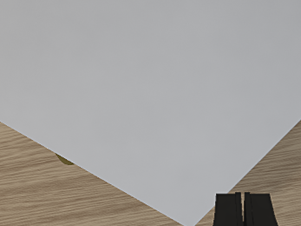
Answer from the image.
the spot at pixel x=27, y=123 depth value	34.0 centimetres
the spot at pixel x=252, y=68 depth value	29.6 centimetres
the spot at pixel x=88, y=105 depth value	32.6 centimetres
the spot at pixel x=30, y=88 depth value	32.4 centimetres
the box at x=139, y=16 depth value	28.7 centimetres
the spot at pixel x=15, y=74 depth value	32.0 centimetres
